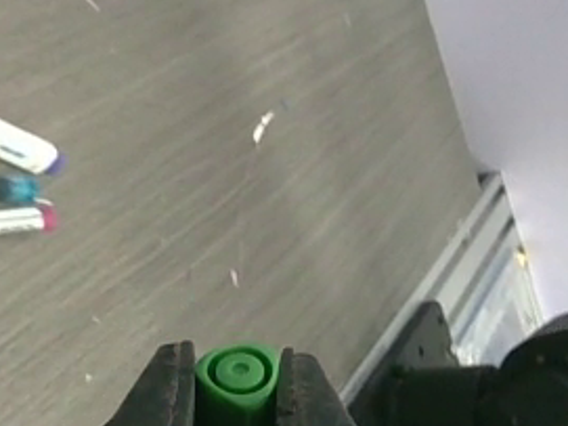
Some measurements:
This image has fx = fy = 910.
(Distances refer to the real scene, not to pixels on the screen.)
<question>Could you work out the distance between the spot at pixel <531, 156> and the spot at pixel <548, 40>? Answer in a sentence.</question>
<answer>distance from the spot at pixel <531, 156> to the spot at pixel <548, 40> is roughly 9.7 centimetres</answer>
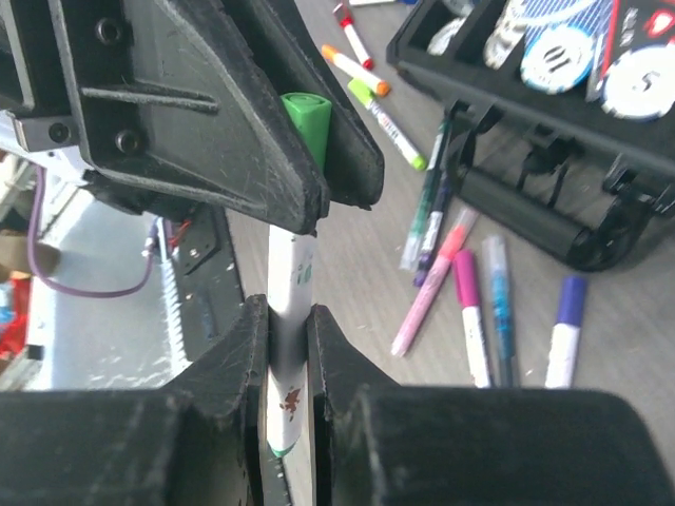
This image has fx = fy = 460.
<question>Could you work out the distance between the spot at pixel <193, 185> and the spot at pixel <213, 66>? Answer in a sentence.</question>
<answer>distance from the spot at pixel <193, 185> to the spot at pixel <213, 66> is roughly 3.1 centimetres</answer>
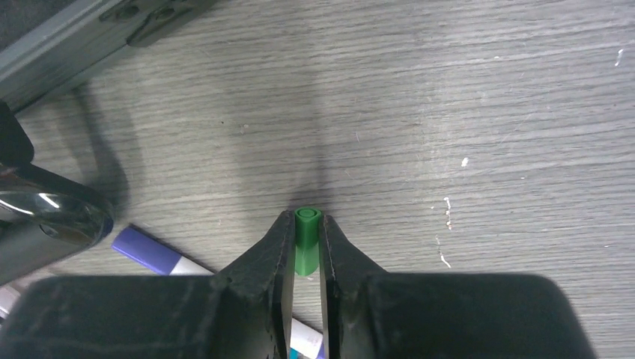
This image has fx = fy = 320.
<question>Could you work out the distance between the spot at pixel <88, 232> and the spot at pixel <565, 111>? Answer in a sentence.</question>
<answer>distance from the spot at pixel <88, 232> to the spot at pixel <565, 111> is roughly 20.2 centimetres</answer>
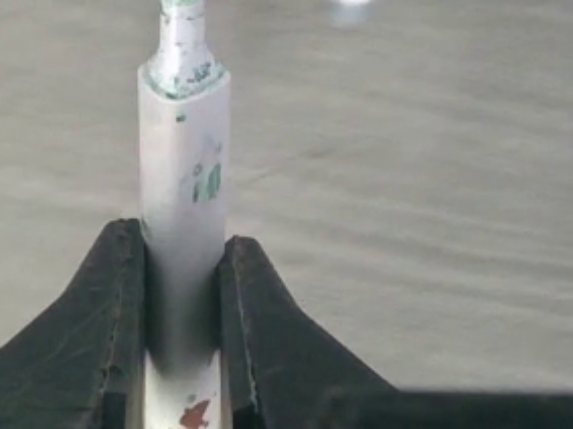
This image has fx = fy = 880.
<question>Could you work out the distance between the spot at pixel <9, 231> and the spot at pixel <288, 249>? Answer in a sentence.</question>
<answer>distance from the spot at pixel <9, 231> to the spot at pixel <288, 249> is roughly 8.4 centimetres</answer>
